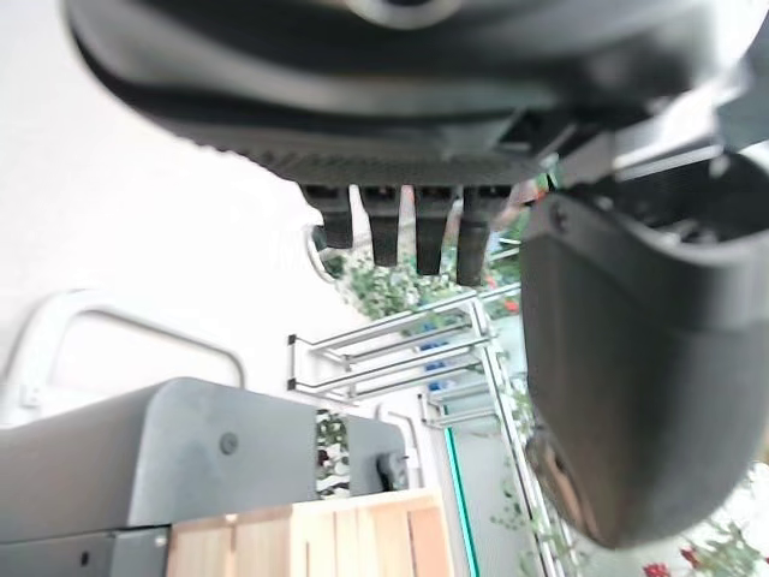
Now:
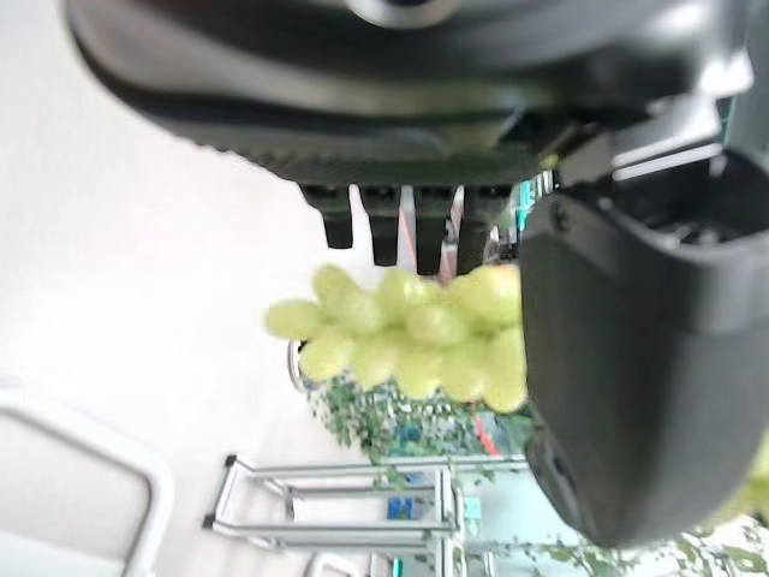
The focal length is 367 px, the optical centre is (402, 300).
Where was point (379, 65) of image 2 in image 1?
on the gripper
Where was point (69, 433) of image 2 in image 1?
[160, 322]
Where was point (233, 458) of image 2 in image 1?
[294, 337]
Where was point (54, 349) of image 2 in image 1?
[116, 255]
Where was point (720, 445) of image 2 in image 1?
on the gripper
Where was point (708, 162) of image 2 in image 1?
on the gripper
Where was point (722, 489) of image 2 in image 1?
on the gripper
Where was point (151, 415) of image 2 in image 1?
[216, 307]
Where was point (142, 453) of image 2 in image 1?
[222, 335]
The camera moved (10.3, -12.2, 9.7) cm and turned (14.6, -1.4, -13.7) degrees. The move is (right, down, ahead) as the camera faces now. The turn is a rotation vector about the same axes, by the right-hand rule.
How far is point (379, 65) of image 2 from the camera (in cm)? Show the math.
Same point in image 1: it moves with the camera, so can't triangulate
Estimated depth ≈ 4.7 cm
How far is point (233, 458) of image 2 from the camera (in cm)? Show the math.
Same point in image 1: (294, 337)
Lens distortion: small
With the camera's turn undone = (294, 337) rotated by (-14.6, 1.4, 13.7) degrees = (281, 407)
Disparity in y = 407 - 458 = -51 px
Pixels from centre = 407 - 300 = 107 px
Depth = (focal length * move down - pixels from centre * move ahead) / disparity = (367 * (-12.2) - 107 * 9.7) / (-51) = (-4477.4 - 1037.9) / (-51) = -5515.3 / (-51) = 108.1 cm
